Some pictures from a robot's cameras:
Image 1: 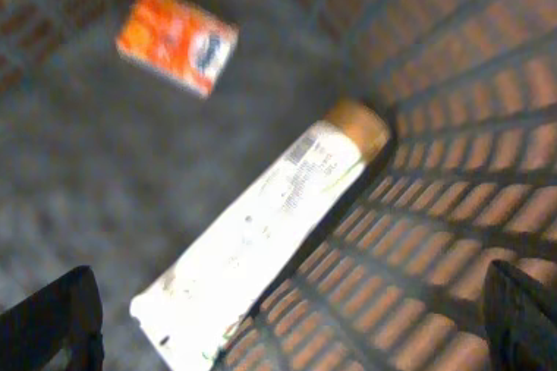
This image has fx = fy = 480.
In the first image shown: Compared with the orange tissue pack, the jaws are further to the right in the image.
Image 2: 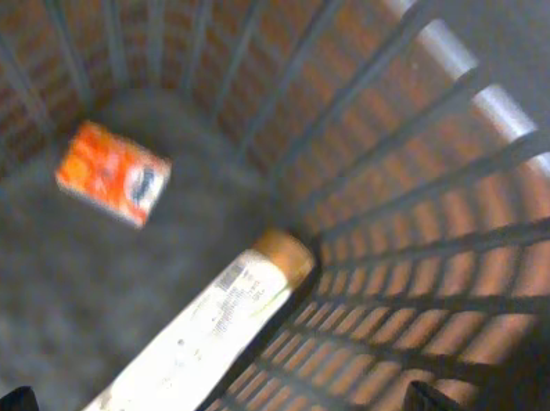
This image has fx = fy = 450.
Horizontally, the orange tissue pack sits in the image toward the left.
